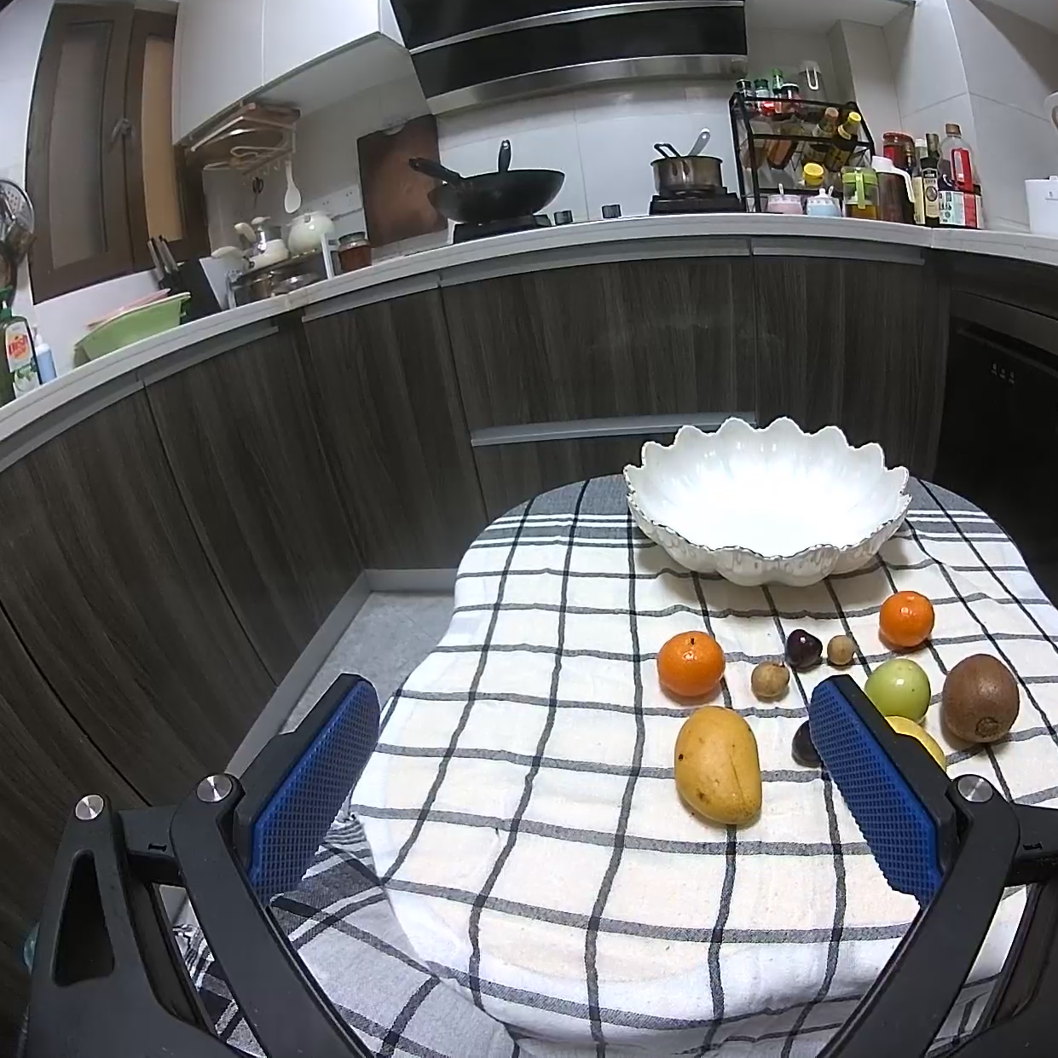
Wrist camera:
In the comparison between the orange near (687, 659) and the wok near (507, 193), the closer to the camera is the orange.
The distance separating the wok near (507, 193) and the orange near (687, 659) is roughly 1.081 m.
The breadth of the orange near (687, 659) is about 0.047 m.
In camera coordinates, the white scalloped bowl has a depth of 0.565 m.
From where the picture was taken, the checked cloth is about 0.230 m away.
